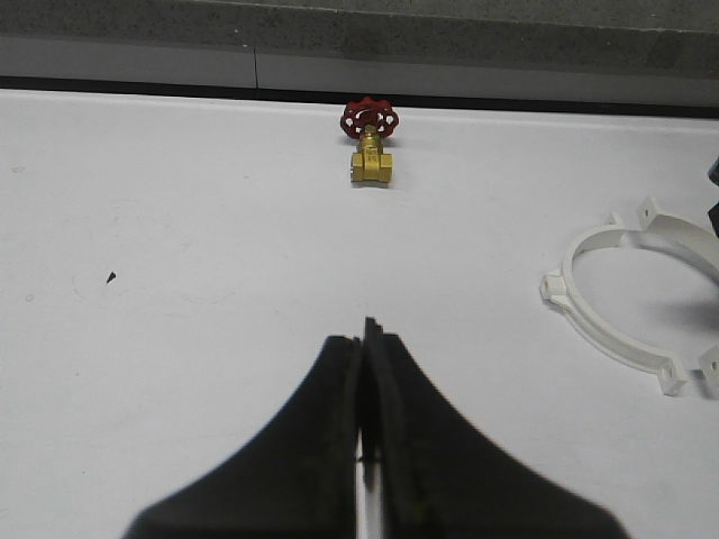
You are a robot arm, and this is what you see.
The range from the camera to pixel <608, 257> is 43.8 centimetres.
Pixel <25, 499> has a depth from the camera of 28.7 centimetres.
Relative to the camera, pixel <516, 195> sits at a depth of 48.1 centimetres.
